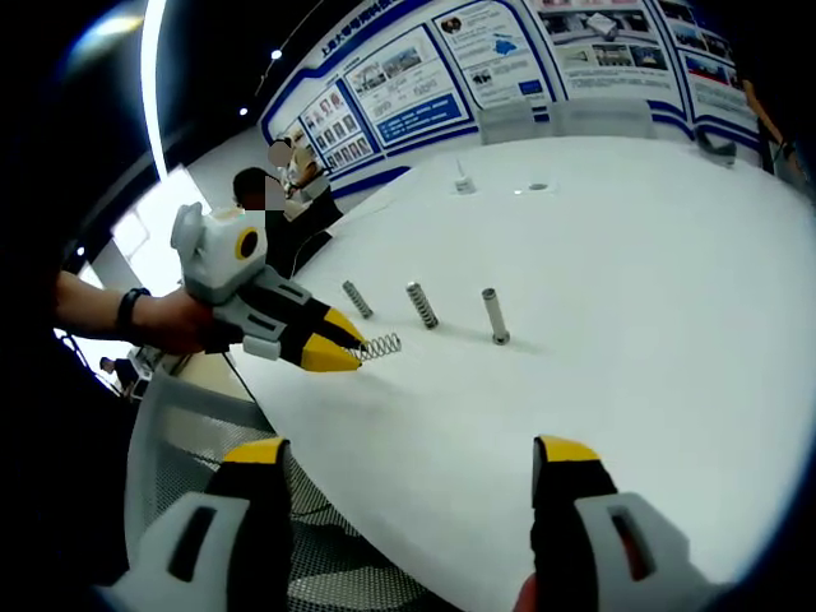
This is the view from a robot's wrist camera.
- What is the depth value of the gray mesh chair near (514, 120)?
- 1.456 meters.
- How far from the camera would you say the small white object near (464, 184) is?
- 0.534 meters.
